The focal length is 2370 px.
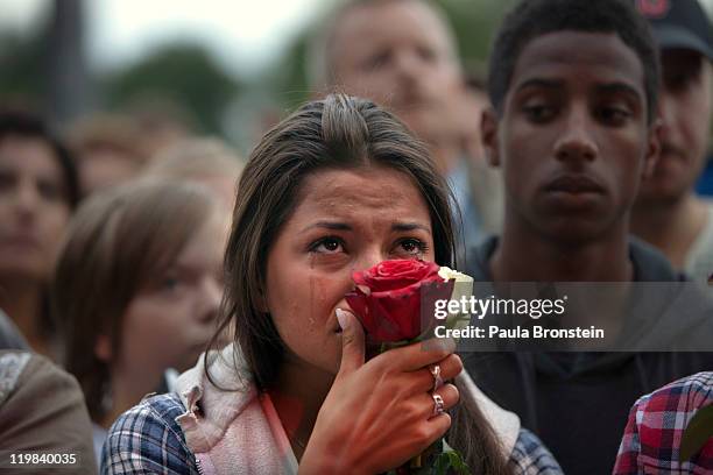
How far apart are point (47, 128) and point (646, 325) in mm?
5701

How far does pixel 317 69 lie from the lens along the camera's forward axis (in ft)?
41.2

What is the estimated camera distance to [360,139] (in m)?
5.48

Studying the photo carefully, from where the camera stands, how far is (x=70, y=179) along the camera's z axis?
35.2 ft

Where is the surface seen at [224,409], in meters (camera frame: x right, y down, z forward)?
(-0.29, 0.38, 5.21)

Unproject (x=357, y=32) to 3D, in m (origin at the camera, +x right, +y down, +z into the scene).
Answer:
(0.00, -1.00, 11.59)

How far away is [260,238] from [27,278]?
15.1 ft

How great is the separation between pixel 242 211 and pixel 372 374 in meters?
0.99

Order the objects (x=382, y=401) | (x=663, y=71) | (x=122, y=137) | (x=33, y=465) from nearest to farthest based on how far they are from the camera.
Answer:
(x=382, y=401)
(x=33, y=465)
(x=663, y=71)
(x=122, y=137)

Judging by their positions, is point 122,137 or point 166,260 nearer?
point 166,260

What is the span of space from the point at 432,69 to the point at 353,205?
6.60 m

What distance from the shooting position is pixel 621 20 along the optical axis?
6707 mm

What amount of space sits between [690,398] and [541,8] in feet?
7.01

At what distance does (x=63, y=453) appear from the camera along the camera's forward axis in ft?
18.4

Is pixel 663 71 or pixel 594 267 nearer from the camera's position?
pixel 594 267

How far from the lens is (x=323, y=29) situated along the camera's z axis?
13211mm

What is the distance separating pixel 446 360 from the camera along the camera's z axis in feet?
15.5

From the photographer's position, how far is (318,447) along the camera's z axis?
4.65m

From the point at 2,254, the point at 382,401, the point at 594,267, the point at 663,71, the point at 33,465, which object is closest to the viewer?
the point at 382,401

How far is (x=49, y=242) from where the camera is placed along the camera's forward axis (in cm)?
1018

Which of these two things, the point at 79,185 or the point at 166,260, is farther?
the point at 79,185

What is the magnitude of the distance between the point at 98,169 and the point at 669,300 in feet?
27.4

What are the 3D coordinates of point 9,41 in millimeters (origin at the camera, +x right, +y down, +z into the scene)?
(-8617, -4880, 58937)
